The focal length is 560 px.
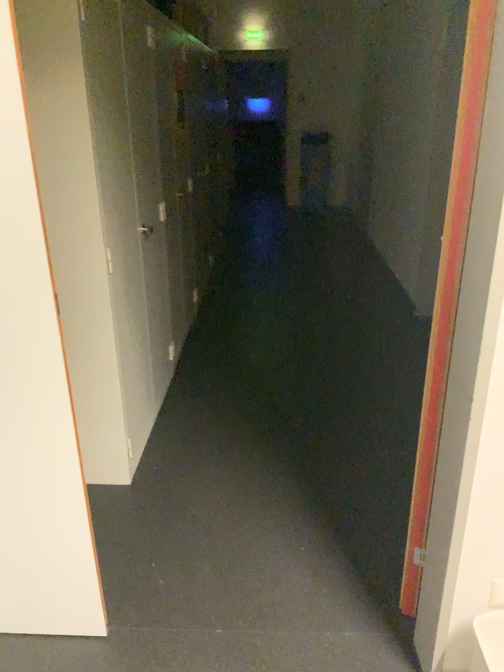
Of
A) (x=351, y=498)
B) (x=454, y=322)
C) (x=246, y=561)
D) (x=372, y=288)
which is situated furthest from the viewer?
(x=372, y=288)

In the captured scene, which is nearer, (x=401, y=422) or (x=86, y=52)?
(x=86, y=52)

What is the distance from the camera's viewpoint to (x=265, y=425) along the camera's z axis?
2.75 metres

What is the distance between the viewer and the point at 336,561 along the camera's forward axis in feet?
6.33

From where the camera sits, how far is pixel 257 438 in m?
2.65

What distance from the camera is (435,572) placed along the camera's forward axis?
4.58 feet

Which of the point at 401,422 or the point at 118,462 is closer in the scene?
the point at 118,462

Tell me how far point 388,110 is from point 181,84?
6.26 feet

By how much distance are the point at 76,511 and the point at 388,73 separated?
14.2ft

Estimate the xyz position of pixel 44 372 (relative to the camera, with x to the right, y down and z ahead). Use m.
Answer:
(-0.49, 0.11, 1.34)

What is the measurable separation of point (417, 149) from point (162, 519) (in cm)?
317

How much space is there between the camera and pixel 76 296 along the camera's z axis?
2.03 m

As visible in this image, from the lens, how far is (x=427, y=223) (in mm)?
3861

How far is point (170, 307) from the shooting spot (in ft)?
10.8

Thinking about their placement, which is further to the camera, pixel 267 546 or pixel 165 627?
pixel 267 546

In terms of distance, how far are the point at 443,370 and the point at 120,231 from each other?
1411mm

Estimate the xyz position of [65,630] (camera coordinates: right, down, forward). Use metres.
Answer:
(-0.55, 0.89, 1.65)

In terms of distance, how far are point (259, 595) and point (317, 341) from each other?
82.5 inches

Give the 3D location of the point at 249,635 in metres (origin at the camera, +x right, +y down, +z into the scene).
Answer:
(0.00, 0.91, 1.66)

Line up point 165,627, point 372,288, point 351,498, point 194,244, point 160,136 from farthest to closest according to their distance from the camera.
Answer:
1. point 372,288
2. point 194,244
3. point 160,136
4. point 351,498
5. point 165,627

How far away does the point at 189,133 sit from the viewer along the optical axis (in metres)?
3.87

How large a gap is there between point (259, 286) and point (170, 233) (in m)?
1.64

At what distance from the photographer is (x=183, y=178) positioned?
12.0 ft
